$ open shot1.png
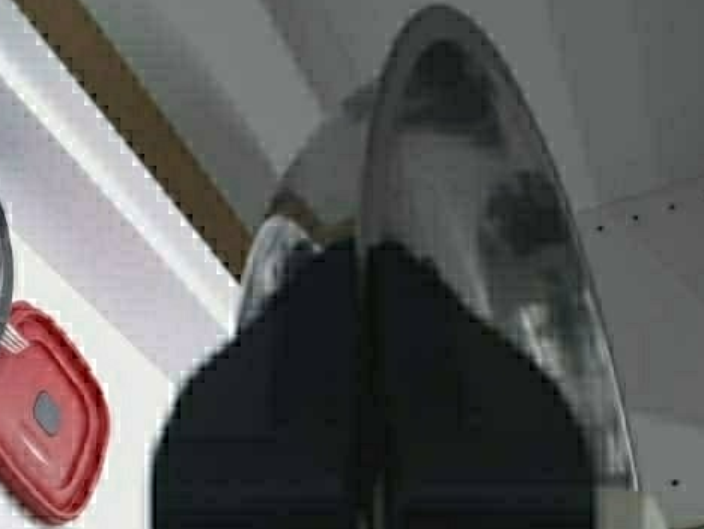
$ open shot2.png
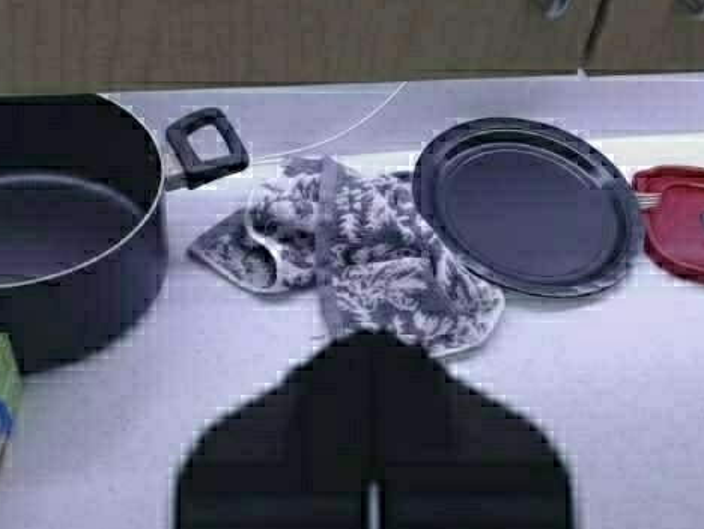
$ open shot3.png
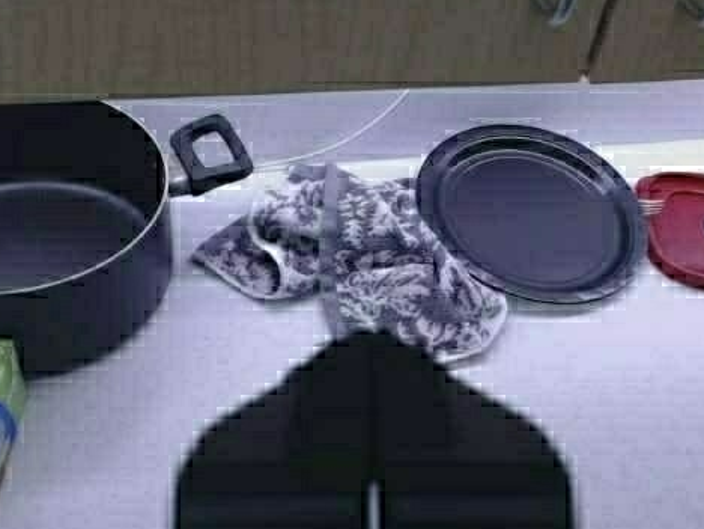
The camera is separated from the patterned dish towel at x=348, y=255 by 0.819 metres.
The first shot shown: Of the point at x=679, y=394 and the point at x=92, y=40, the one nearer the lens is the point at x=92, y=40.
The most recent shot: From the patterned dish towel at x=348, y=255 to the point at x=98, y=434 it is 0.244 metres.
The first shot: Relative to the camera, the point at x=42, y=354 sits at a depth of 0.789 metres.
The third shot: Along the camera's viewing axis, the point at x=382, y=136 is 0.939 metres out.
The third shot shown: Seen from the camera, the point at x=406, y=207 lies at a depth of 0.867 metres.
